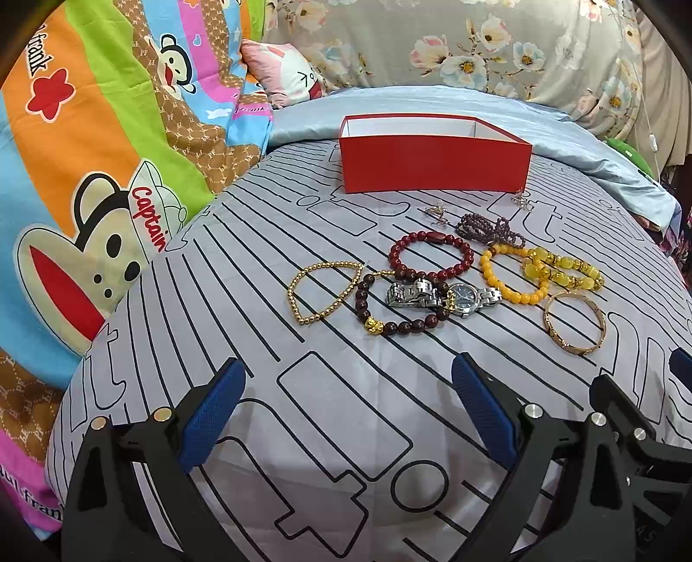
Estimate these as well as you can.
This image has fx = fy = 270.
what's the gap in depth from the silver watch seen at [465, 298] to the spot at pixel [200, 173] 21.5 cm.
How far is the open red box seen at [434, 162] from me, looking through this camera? 25.8 cm.
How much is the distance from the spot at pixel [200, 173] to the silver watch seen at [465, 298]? 43.1 cm.
